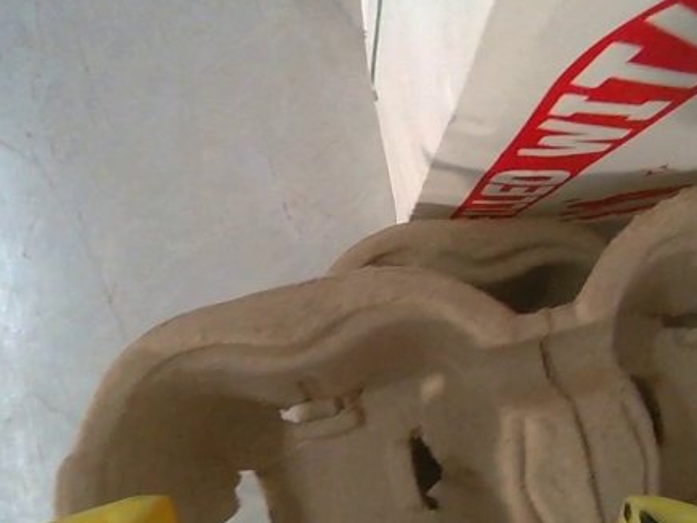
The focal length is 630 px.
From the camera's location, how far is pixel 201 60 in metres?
0.273

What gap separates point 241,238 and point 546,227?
0.439 feet

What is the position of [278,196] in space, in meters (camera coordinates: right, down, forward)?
(-0.029, -0.027, 0.266)

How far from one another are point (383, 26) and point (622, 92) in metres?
0.091

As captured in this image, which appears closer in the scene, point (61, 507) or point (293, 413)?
point (61, 507)

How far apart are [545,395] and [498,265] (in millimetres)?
53

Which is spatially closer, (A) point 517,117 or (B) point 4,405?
(A) point 517,117

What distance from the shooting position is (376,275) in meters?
0.133

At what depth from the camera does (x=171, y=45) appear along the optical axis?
27.4 cm

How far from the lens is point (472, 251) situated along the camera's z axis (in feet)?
0.577

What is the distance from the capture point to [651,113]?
3.91 inches

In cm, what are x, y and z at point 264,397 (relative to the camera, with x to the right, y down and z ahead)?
(-2.1, 3.3, 15.5)

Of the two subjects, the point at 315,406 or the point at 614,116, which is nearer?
the point at 614,116

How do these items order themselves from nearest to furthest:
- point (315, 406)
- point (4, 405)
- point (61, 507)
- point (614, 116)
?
point (614, 116), point (61, 507), point (315, 406), point (4, 405)

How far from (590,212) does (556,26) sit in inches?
4.27

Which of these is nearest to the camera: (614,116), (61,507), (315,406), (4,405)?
(614,116)

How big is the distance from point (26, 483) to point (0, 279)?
83mm

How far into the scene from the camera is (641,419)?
0.426 ft

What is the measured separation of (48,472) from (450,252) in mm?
189

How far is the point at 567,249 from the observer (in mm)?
175

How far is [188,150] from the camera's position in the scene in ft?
0.882

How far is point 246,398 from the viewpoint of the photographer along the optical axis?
0.507ft

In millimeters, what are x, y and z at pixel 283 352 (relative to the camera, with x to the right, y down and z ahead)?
(-13, 19, 132)
